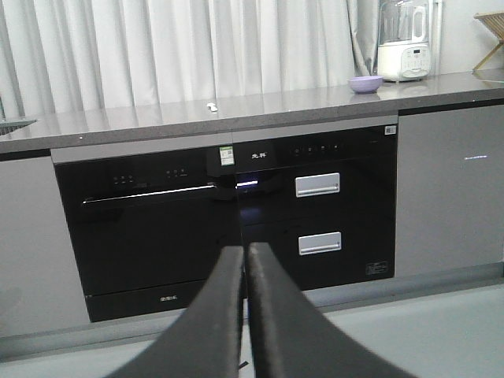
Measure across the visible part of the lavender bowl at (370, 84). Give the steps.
True size ≈ 12.0 cm
Edge pixels: (350, 86), (382, 84)
Size in pixels = √((382 − 350)² + (86 − 84)²) = 32 px
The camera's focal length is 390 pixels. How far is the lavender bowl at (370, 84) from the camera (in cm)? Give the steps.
Depth = focal length × true size / size in pixels = 390 × 12.0 / 32 = 146.2 cm
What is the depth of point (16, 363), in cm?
146.8
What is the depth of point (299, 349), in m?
0.066
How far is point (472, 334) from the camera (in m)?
1.388
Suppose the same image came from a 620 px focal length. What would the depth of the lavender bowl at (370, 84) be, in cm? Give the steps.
Depth = focal length × true size / size in pixels = 620 × 12.0 / 32 = 232.5 cm
